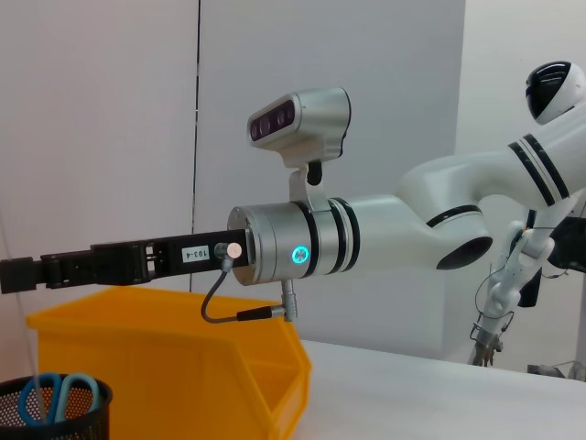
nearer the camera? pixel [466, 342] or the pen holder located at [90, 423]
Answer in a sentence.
In the depth comparison of pixel [466, 342] and the pen holder located at [90, 423], the closer one is the pen holder located at [90, 423].
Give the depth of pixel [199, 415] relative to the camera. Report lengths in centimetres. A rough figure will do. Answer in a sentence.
The depth of pixel [199, 415] is 44cm.
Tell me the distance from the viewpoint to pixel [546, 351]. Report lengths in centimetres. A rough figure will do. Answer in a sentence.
In this image, the depth of pixel [546, 351] is roughly 230cm.
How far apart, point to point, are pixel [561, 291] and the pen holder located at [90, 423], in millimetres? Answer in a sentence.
The segment joining pixel [561, 291] and the pen holder located at [90, 423] has a length of 2301mm.
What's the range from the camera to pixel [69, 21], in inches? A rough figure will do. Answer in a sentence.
Pixel [69, 21] sits 24in from the camera.
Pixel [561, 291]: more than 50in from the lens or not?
Yep.
